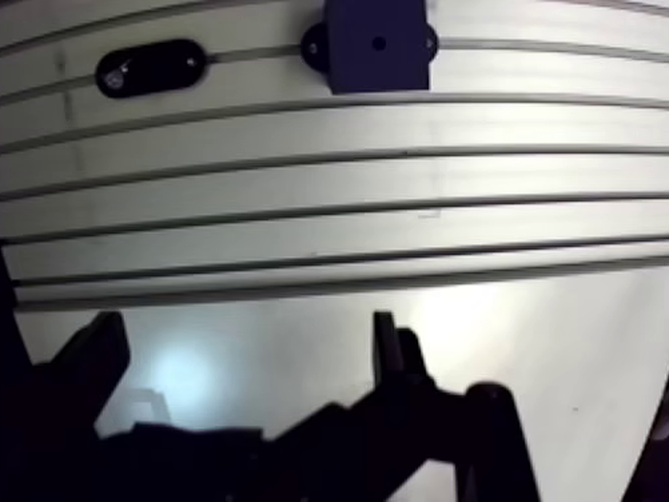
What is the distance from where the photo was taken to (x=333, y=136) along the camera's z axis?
452 mm

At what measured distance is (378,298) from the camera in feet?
1.643

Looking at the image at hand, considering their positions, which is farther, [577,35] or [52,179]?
[52,179]

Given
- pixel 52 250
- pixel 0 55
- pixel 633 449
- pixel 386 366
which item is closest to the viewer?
pixel 386 366

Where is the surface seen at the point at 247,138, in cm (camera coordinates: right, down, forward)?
(-7.8, -10.2, 45.0)

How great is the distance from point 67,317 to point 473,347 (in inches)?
17.31

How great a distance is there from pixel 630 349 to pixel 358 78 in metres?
0.453

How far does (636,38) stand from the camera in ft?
1.360

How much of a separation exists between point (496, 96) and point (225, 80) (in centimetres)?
24.7

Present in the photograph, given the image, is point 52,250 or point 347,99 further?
point 52,250

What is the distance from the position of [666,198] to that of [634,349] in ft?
0.612

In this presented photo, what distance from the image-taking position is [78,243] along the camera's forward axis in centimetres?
48.2

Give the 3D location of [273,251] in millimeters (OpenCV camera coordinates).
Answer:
(-59, 1, 491)

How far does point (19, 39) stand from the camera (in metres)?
0.400

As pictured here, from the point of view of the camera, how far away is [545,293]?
50.6cm

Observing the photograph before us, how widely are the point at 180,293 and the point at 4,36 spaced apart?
1.070 feet

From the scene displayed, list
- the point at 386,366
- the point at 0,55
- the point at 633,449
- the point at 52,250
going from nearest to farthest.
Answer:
the point at 386,366 < the point at 0,55 < the point at 52,250 < the point at 633,449

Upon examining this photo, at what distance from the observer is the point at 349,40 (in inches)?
13.96

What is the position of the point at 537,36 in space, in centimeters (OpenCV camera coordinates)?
(18.7, -19.9, 41.7)

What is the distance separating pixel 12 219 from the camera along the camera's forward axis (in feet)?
1.538

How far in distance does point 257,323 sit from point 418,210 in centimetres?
19.5

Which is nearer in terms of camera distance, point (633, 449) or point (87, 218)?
point (87, 218)

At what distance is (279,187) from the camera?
469 millimetres
